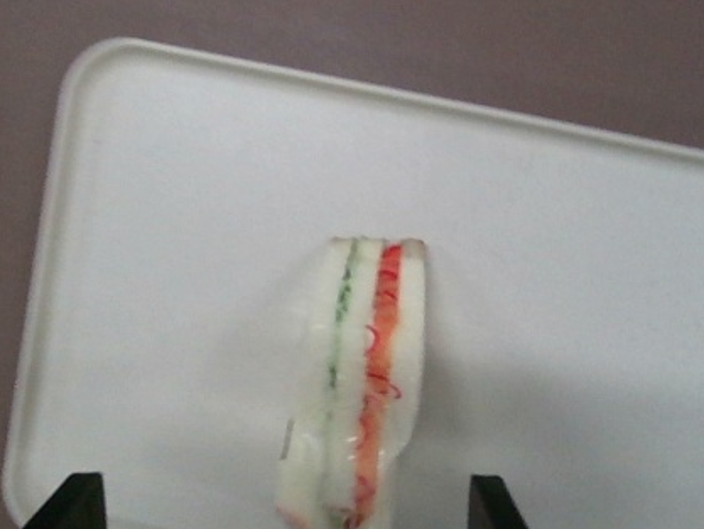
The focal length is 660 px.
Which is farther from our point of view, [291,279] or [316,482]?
[291,279]

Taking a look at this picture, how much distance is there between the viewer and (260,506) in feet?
1.124

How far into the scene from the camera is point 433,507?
338mm

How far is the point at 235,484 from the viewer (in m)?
0.342

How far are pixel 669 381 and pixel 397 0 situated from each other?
231mm

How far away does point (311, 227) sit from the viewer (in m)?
0.331

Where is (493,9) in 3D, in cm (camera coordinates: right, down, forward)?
(6.8, -12.3, 32.0)

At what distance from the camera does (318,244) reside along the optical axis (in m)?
0.331

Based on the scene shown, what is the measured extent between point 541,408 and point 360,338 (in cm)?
10.8

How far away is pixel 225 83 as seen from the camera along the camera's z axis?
32.8cm

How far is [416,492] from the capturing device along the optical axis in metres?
0.338

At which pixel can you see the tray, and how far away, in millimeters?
(588, 267), 325 millimeters

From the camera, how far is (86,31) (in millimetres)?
332

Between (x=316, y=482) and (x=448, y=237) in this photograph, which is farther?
(x=448, y=237)

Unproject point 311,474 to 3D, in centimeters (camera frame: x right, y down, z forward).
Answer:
(-1.8, 9.1, 28.4)

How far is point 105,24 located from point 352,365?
0.212 m

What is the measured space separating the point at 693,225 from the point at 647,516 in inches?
5.84
